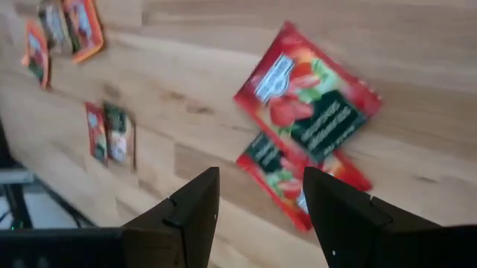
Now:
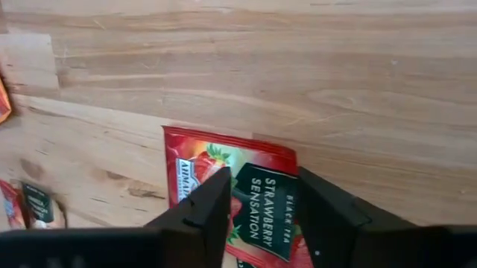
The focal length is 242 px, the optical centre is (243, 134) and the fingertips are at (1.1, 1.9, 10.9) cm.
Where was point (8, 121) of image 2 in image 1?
[99, 53]
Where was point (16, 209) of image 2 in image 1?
[99, 122]
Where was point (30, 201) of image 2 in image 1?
[110, 116]
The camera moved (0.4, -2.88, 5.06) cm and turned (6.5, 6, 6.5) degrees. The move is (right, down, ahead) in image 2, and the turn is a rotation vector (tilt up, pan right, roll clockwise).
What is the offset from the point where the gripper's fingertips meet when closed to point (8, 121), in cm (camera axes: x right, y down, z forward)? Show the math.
Match in image 1: (99, 53)
Lens distortion: small
With the camera's turn undone = (99, 53) rotated by (-6.5, -6, -6.5) degrees = (60, 97)
Parallax in x = 60 - 8 = 52 px
Pixels from centre = 60 - 243 = -183 px
Depth = (focal length * move right - pixels from centre * move ahead) / parallax = (242 * 0.4 - (-183) * 5.06) / 52 = (96.8 - (-925.98)) / 52 = 1022.78 / 52 = 19.7 cm
Right of the camera: about -19.3 cm
Down from the camera: about -1.0 cm
Offset = (right, down, depth) - fingertips = (-19.3, -1.0, 19.7) - (1.1, 1.9, 10.9) = (-20.4, -2.9, 8.8) cm
Between the fingers? no
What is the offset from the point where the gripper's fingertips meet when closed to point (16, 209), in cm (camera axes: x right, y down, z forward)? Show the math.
Match in image 1: (99, 122)
Lens distortion: small
With the camera's turn undone = (99, 122) rotated by (-6.5, -6, -6.5) degrees = (63, 169)
Parallax in x = 63 - 16 = 47 px
Pixels from centre = 63 - 243 = -180 px
Depth = (focal length * move right - pixels from centre * move ahead) / parallax = (242 * 0.4 - (-180) * 5.06) / 47 = (96.8 - (-910.8)) / 47 = 1007.6 / 47 = 21.4 cm
Right of the camera: about -20.3 cm
Down from the camera: about 6.8 cm
Offset = (right, down, depth) - fingertips = (-20.3, 6.8, 21.4) - (1.1, 1.9, 10.9) = (-21.4, 4.9, 10.5) cm
Between the fingers? no
